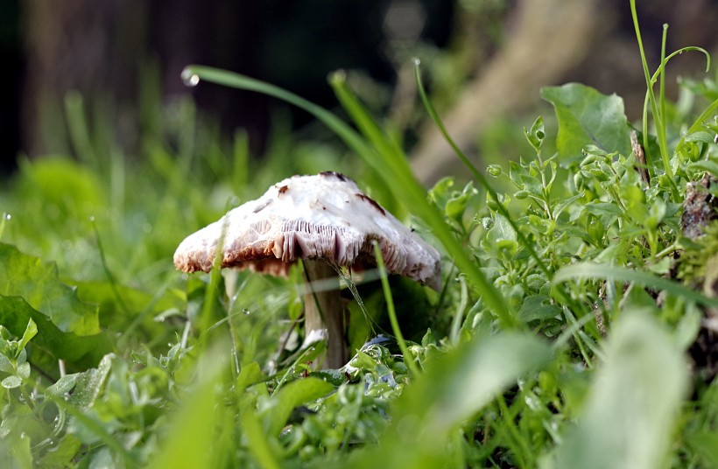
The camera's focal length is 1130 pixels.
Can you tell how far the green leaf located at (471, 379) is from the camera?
around 21 cm
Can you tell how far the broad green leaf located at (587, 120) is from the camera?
around 33 cm
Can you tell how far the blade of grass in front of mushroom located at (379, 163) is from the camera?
around 24 cm
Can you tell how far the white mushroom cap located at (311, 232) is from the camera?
around 29 cm
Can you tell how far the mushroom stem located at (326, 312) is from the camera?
around 32 cm
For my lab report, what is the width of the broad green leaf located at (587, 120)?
around 2 cm
